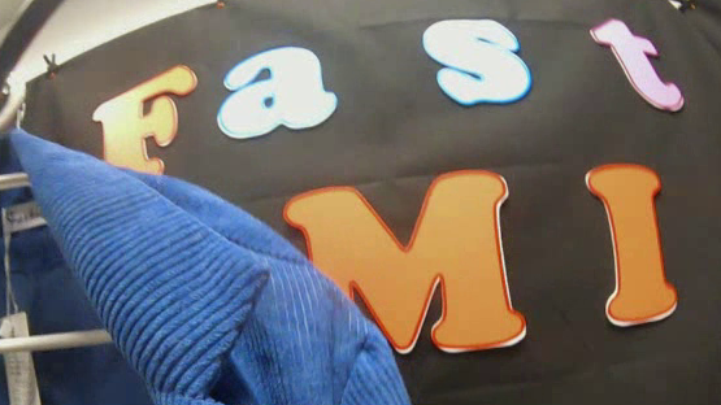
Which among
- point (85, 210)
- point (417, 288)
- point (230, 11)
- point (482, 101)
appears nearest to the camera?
point (85, 210)

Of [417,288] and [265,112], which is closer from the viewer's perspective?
[417,288]

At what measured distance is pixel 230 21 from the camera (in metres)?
0.967

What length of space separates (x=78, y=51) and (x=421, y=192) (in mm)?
1235

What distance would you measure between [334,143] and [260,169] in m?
0.151

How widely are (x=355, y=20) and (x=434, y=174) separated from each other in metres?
0.478

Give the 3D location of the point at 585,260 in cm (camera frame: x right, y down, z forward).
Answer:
(40.0, 9.0, 66.0)

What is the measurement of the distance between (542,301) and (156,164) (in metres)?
0.823

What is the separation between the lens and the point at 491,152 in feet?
2.433

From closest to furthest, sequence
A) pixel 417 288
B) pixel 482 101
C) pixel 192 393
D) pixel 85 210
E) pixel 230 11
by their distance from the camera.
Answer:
pixel 192 393, pixel 85 210, pixel 417 288, pixel 482 101, pixel 230 11

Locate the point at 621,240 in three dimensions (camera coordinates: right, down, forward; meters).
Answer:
(0.482, 0.045, 0.662)

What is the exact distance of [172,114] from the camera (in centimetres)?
87.8

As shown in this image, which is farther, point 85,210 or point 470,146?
point 470,146

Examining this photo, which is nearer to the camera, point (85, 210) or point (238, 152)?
point (85, 210)

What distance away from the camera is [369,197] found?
0.737m

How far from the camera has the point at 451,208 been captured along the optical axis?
71.4 cm

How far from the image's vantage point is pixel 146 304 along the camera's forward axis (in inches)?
4.10

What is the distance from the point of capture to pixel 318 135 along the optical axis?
0.795 meters

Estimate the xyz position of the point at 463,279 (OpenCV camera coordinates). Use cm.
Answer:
(17.3, 13.9, 67.2)

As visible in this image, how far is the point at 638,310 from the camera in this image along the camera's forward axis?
2.023 ft

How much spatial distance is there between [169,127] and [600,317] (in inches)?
38.14

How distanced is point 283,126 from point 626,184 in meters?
0.678

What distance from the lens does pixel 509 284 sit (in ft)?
2.168
